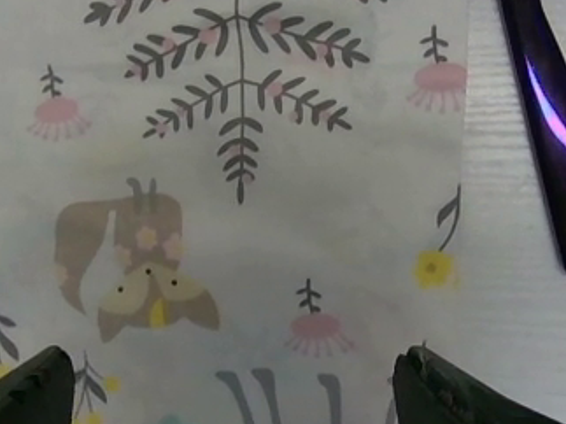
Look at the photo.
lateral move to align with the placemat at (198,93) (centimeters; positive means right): -1.2
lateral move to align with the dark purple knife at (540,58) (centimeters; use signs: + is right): +10.0
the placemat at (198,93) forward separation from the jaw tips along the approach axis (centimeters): 12.9
